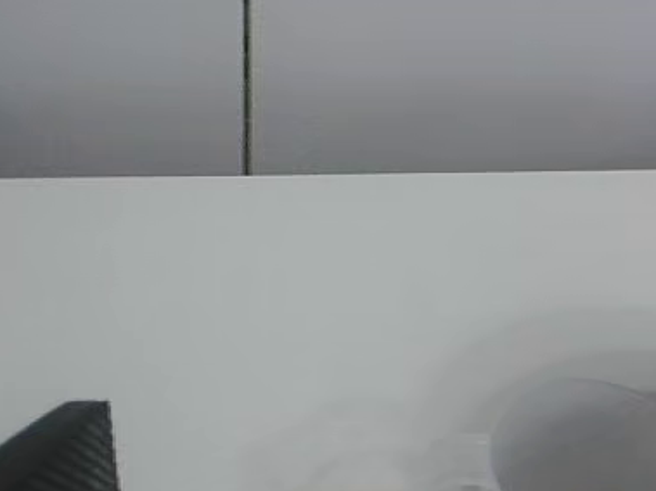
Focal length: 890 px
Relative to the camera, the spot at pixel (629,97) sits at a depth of 58.0 centimetres.
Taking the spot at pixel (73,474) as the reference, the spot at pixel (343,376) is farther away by 27.2 centimetres.
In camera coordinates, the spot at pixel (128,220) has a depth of 45.8 centimetres.
